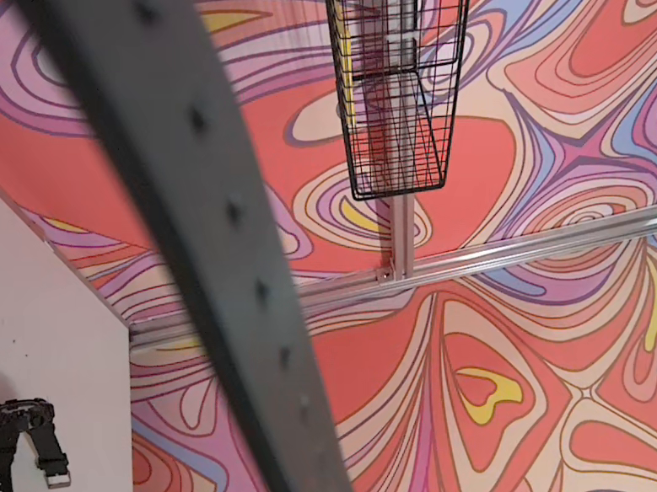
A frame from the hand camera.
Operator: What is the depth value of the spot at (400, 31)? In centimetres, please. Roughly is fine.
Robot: roughly 58 cm
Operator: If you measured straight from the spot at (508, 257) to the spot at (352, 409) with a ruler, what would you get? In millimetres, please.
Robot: roughly 363 mm
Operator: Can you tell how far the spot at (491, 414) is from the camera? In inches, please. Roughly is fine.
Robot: roughly 32 in
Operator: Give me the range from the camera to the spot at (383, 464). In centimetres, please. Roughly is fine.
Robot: roughly 80 cm
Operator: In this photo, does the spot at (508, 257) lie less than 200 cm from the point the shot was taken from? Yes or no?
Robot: yes
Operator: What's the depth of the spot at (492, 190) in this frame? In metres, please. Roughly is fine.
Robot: roughly 0.86 m
